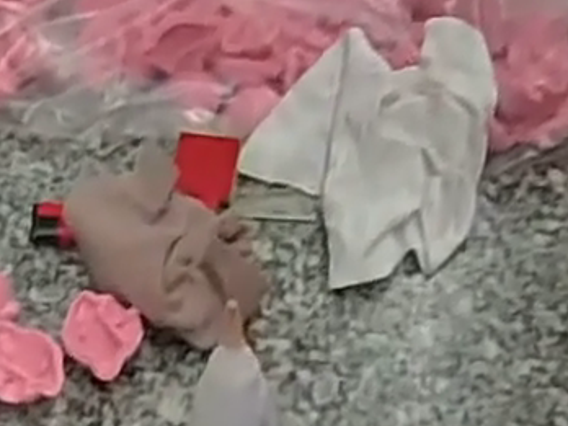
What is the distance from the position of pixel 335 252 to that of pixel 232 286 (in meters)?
0.049

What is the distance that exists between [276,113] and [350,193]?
0.162ft

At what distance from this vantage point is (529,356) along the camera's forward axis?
1.457 ft

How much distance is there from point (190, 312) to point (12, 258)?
8.4cm

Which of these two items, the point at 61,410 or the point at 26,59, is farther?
the point at 26,59

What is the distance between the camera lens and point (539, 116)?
504 mm

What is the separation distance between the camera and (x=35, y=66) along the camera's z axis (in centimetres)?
49.7

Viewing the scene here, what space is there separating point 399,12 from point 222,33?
0.085 meters

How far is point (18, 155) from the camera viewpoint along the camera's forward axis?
497 mm

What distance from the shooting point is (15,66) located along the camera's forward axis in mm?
500

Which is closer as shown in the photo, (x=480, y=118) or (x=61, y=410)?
(x=61, y=410)

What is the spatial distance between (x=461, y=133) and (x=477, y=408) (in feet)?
0.379

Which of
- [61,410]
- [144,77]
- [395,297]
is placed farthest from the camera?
[144,77]

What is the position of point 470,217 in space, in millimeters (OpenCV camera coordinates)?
(76, 2, 482)

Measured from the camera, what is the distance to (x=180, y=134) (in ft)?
1.632

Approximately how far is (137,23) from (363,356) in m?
0.178

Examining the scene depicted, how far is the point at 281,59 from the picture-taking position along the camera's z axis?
1.703 ft

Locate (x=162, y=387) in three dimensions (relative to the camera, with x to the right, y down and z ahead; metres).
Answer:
(-0.044, 0.064, 0.423)

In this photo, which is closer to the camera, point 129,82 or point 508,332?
point 508,332

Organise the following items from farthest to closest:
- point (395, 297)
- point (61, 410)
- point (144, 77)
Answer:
point (144, 77) > point (395, 297) > point (61, 410)

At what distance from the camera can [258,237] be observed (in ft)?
1.558

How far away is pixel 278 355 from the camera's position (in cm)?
43.7

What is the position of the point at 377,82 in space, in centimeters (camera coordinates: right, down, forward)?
(3.8, -5.3, 48.0)
